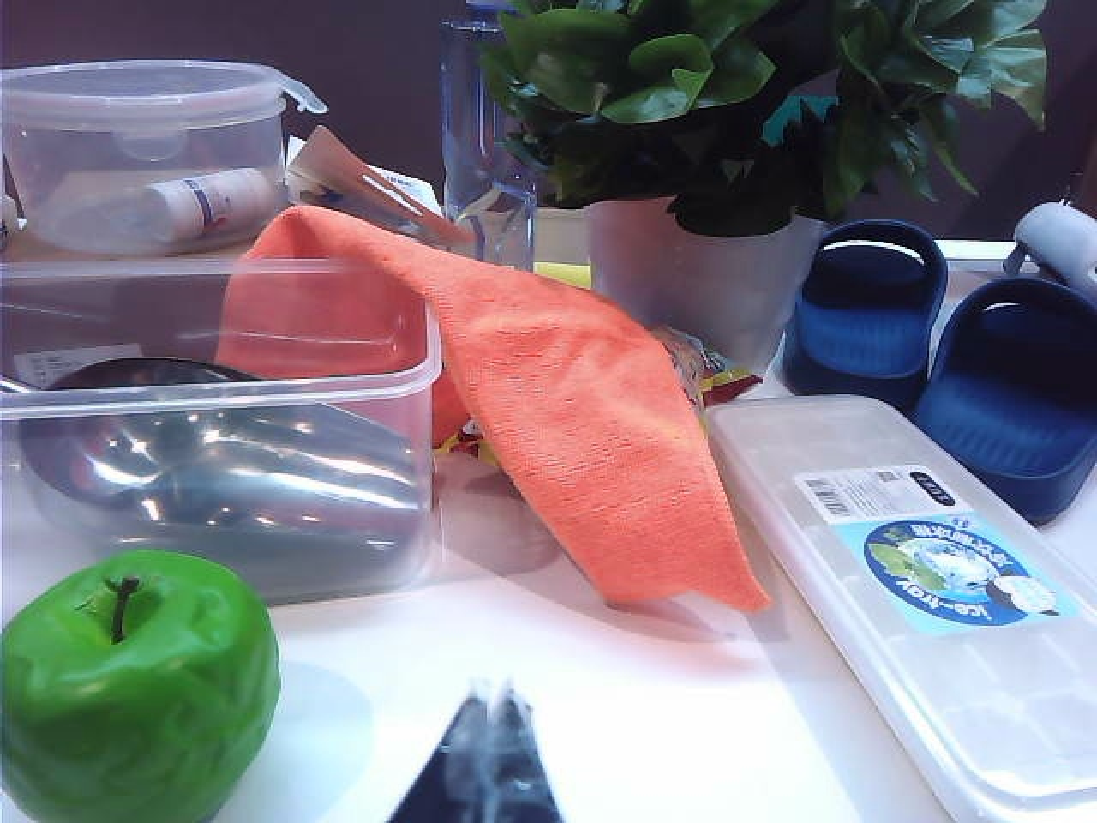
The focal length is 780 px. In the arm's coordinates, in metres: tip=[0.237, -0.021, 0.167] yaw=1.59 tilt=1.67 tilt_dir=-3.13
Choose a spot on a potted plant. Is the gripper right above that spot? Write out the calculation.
Potted plant: pixel (713, 120)
Spot straight below the gripper: below the picture
Offset right in the picture ≈ 0.074 m
Offset up in the picture ≈ 0.305 m
Picture right, in the arm's axes = (cos(yaw), sin(yaw)) = (cos(1.59), sin(1.59)) = (-0.019, 1.000)
Picture up, in the arm's axes = (-sin(yaw), cos(yaw)) = (-1.000, -0.019)
Move = offset right · picture right + offset up · picture up = 0.074 · (-0.019, 1.000) + 0.305 · (-1.000, -0.019) = (-0.306, 0.068) m
Goal = tip + move = (0.237, -0.021) + (-0.306, 0.068) = (-0.069, 0.047) m
Distance to move = √((-0.306)² + 0.068²) = 0.313 m
Lined up (within 0.02 m)? 0.313 ≥ 0.02, so no
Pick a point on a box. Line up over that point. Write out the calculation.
Box: pixel (292, 479)
Spot straight below the gripper: below the picture
Offset right in the picture ≈ -0.096 m
Offset up in the picture ≈ 0.183 m
Picture right, in the arm's axes = (cos(yaw), sin(yaw)) = (cos(1.59), sin(1.59)) = (-0.019, 1.000)
Picture up, in the arm's axes = (-sin(yaw), cos(yaw)) = (-1.000, -0.019)
Move = offset right · picture right + offset up · picture up = -0.096 · (-0.019, 1.000) + 0.183 · (-1.000, -0.019) = (-0.181, -0.099) m
Goal = tip + move = (0.237, -0.021) + (-0.181, -0.099) = (0.056, -0.120) m
Distance to move = √((-0.181)² + (-0.099)²) = 0.206 m
Already lined up (within 0.02 m)? 0.206 ≥ 0.02, so no
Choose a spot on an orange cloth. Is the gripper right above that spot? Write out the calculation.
Orange cloth: pixel (576, 402)
Spot straight below the gripper: below the picture
Offset right in the picture ≈ 0.011 m
Offset up in the picture ≈ 0.230 m
Picture right, in the arm's axes = (cos(yaw), sin(yaw)) = (cos(1.59), sin(1.59)) = (-0.019, 1.000)
Picture up, in the arm's axes = (-sin(yaw), cos(yaw)) = (-1.000, -0.019)
Move = offset right · picture right + offset up · picture up = 0.011 · (-0.019, 1.000) + 0.230 · (-1.000, -0.019) = (-0.230, 0.007) m
Goal = tip + move = (0.237, -0.021) + (-0.230, 0.007) = (0.007, -0.014) m
Distance to move = √((-0.230)² + 0.007²) = 0.230 m
Lined up (within 0.02 m)? 0.230 ≥ 0.02, so no
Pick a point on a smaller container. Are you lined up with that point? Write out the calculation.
Smaller container: pixel (134, 155)
Spot straight below the gripper: below the picture
Offset right in the picture ≈ -0.213 m
Offset up in the picture ≈ 0.344 m
Picture right, in the arm's axes = (cos(yaw), sin(yaw)) = (cos(1.59), sin(1.59)) = (-0.019, 1.000)
Picture up, in the arm's axes = (-sin(yaw), cos(yaw)) = (-1.000, -0.019)
Move = offset right · picture right + offset up · picture up = -0.213 · (-0.019, 1.000) + 0.344 · (-1.000, -0.019) = (-0.340, -0.220) m
Goal = tip + move = (0.237, -0.021) + (-0.340, -0.220) = (-0.103, -0.241) m
Distance to move = √((-0.340)² + (-0.220)²) = 0.405 m
Lined up (within 0.02 m)? 0.405 ≥ 0.02, so no
